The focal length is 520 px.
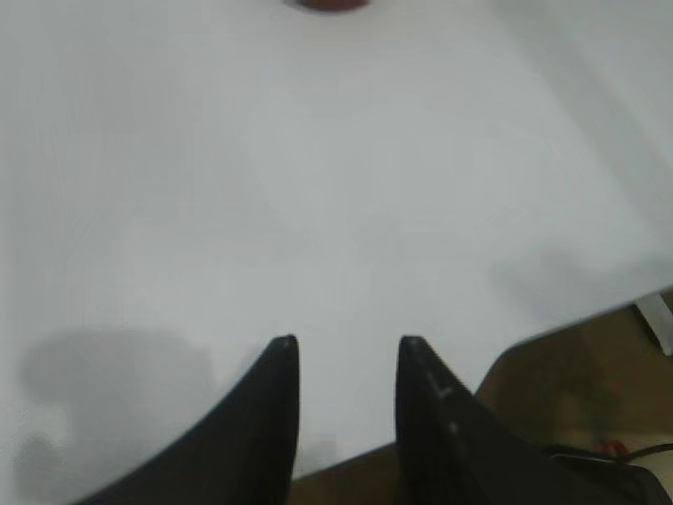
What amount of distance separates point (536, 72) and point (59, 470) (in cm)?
37.3

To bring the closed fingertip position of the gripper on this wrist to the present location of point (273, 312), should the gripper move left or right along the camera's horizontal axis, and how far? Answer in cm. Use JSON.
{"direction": "left", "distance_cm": 3.7}

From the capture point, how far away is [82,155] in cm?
32.6

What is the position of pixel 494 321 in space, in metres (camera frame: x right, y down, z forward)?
(0.086, 0.047, 0.282)

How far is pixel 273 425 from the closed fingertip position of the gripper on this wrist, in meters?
0.04

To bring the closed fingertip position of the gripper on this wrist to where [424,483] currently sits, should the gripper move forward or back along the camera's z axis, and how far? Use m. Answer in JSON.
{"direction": "back", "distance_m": 0.028}

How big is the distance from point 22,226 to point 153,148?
0.09 m

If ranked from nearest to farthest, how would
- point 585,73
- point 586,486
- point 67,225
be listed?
point 586,486
point 67,225
point 585,73

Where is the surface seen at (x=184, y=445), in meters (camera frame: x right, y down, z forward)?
(-0.022, 0.030, 0.074)

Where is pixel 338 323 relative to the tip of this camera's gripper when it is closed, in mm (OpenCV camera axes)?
(-2, 13, 160)

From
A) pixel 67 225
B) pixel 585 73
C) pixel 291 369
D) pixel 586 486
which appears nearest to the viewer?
pixel 586 486

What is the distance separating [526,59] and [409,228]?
16.6 centimetres

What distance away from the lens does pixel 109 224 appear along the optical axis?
11.97 inches

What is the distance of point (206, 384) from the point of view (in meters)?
0.26

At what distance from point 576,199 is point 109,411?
0.29 meters

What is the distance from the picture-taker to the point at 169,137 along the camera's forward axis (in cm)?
33.5

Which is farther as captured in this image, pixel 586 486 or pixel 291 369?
pixel 291 369

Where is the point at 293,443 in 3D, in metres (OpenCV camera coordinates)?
(-0.009, 0.044, 0.108)

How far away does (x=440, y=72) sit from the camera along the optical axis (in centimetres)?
36.6

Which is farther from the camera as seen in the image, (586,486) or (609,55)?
(609,55)

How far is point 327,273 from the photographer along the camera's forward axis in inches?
11.54

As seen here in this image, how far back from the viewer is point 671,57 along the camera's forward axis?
1.237 feet

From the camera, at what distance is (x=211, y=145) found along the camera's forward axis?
0.33 meters

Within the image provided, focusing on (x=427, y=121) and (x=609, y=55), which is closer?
(x=427, y=121)

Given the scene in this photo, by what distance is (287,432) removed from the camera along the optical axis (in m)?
0.10

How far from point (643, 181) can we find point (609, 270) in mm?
71

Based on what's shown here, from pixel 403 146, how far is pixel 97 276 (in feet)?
0.65
